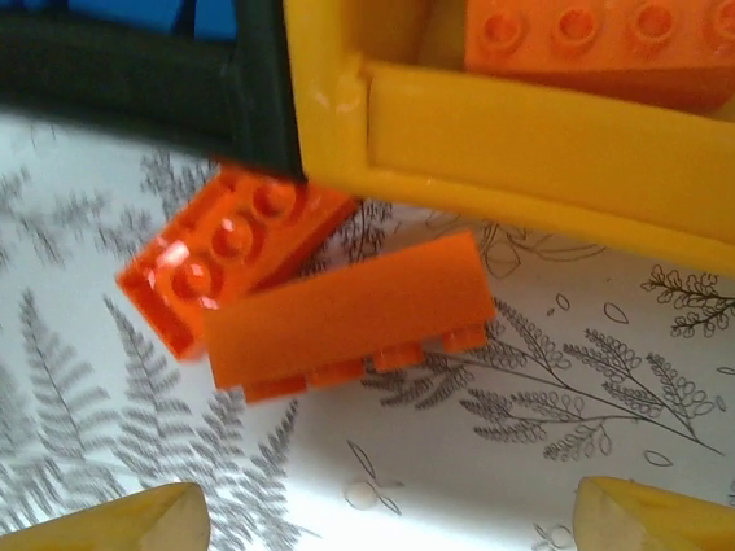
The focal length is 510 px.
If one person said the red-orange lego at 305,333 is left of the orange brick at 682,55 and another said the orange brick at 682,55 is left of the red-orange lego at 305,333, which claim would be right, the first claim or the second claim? The first claim.
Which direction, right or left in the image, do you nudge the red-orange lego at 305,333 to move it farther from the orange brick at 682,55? Left.
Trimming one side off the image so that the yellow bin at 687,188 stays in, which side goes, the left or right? Left.
